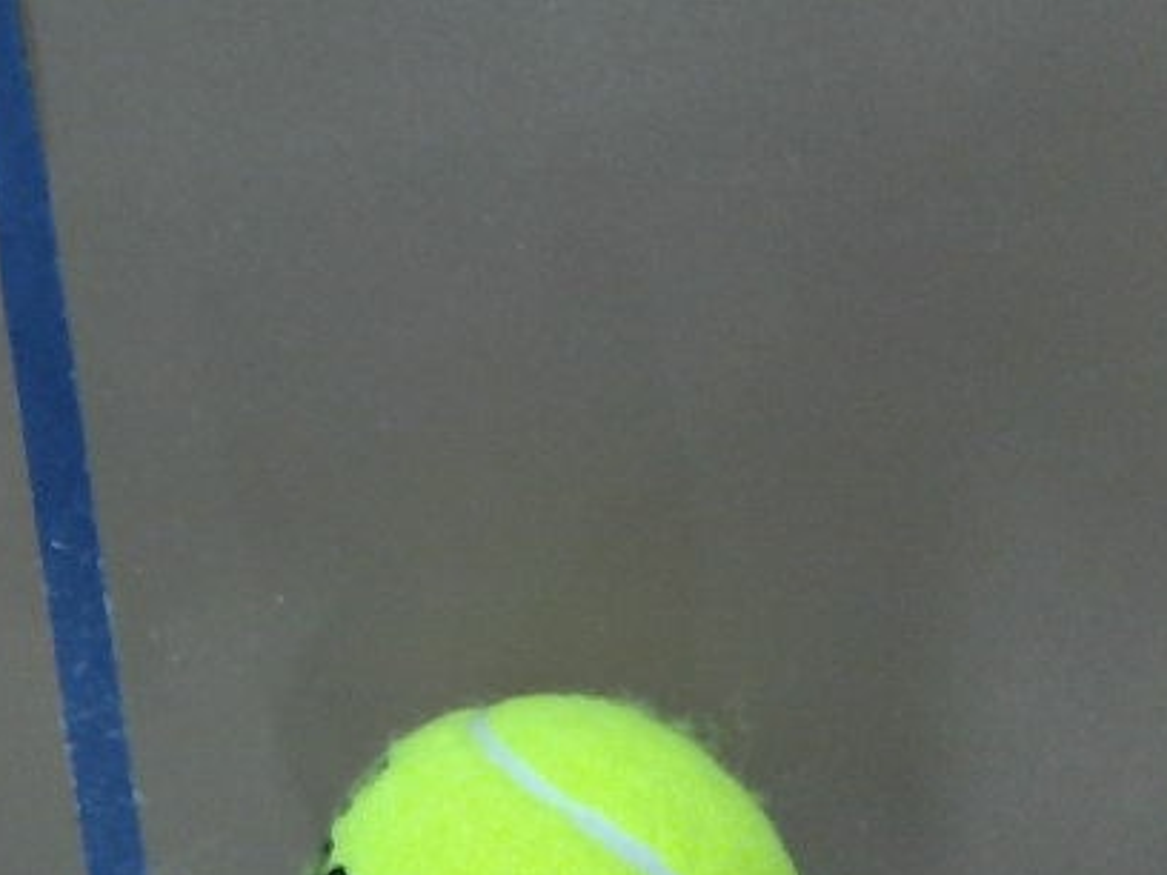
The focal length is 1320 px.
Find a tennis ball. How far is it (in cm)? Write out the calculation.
Pixel: (544, 847)
Opposite edges: (321, 849), (785, 849)
Apparent size = 785 - 321 = 464 px
True size ≈ 5.8 cm
Distance from the camera = focal length * true size / apparent size = 1320 * 5.8 / 464 = 16.5 cm
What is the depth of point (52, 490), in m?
0.208
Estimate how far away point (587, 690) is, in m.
0.202
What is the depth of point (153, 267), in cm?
20.4
